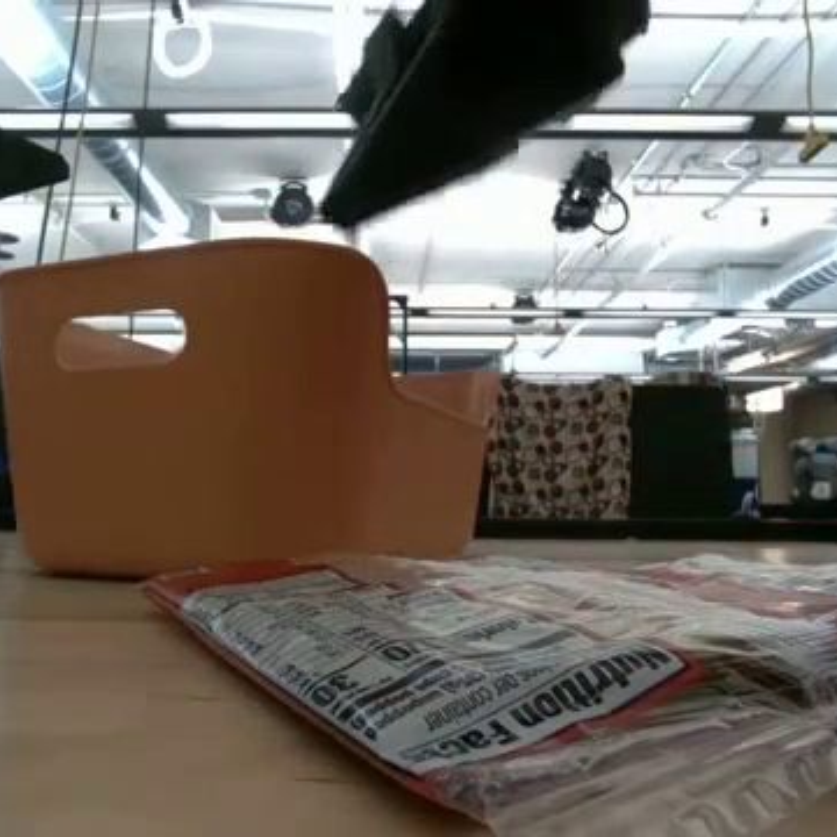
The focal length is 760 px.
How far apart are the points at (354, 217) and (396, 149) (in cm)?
2.5
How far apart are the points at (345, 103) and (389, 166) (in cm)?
12.1
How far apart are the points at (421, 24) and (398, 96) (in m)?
0.060
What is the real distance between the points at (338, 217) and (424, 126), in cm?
3.5
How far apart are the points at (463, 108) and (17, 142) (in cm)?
37.0
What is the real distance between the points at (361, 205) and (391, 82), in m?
0.054
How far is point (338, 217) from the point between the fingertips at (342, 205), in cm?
0.7
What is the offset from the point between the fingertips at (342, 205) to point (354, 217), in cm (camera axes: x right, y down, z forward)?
0.3, 0.1, 0.8
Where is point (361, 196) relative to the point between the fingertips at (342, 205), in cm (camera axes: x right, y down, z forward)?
0.5, 0.0, -1.0
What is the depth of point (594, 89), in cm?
20.3
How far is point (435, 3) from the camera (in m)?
0.207
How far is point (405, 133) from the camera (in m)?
0.200
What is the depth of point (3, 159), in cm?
46.2
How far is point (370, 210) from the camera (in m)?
0.203
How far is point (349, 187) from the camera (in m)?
0.200
